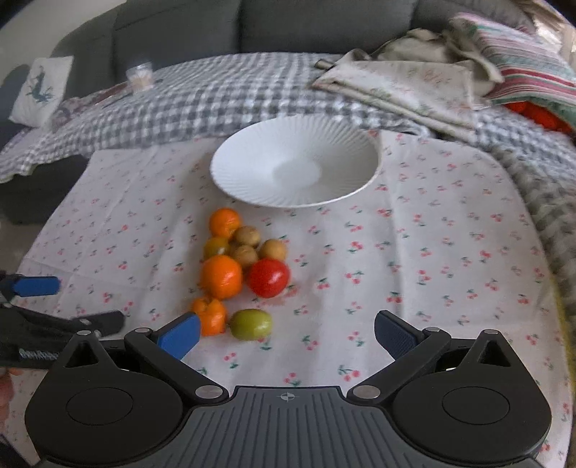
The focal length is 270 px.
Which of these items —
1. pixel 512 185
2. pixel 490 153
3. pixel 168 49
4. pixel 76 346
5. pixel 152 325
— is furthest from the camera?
pixel 168 49

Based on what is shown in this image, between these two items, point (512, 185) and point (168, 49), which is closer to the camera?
point (512, 185)

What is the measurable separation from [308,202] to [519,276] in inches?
10.00

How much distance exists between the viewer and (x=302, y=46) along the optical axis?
2.238 ft

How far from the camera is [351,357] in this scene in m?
0.20

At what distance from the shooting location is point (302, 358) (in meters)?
0.21

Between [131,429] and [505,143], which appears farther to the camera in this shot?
[505,143]

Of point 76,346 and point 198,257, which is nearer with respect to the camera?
point 76,346

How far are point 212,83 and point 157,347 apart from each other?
559mm

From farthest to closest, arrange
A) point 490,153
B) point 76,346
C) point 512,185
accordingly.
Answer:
point 490,153 → point 512,185 → point 76,346

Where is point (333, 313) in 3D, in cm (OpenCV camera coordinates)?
(3.9, 5.6, 22.9)

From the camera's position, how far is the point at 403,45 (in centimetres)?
50.7

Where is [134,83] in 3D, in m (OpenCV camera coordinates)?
(-0.412, -0.443, 0.529)

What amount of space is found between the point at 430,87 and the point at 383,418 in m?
0.59

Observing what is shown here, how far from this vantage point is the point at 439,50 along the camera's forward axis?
1.473ft

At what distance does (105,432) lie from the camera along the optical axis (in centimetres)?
3.5

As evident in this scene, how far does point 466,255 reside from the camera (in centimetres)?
24.9

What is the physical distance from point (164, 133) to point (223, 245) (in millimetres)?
325

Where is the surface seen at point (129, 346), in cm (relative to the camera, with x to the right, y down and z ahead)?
(-5.3, 3.2, 7.3)

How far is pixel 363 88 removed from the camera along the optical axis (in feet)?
1.28

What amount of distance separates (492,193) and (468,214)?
6.4cm

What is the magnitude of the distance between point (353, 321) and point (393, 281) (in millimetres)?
59

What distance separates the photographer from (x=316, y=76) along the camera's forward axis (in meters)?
0.48
